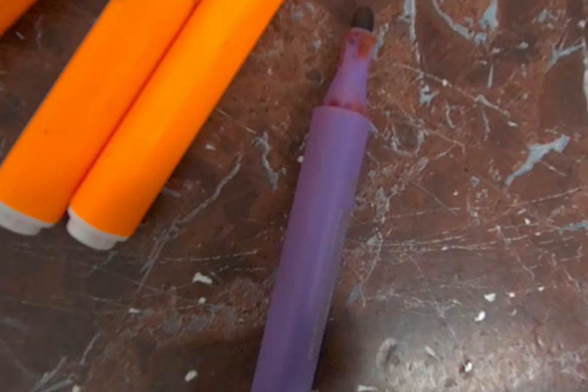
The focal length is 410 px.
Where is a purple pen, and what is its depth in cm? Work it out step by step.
Position in the image: (306, 275)
Edges: (281, 252), (339, 265)
Apparent size = sqrt((339 - 281)^2 + (265 - 252)^2) = 59 px
Physical size: about 1.5 cm
Distance from the camera = focal length * physical size / apparent size = 410 * 1.5 / 59 = 10.4 cm
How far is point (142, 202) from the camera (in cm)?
10.0
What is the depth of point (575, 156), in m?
0.120
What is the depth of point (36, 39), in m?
0.104
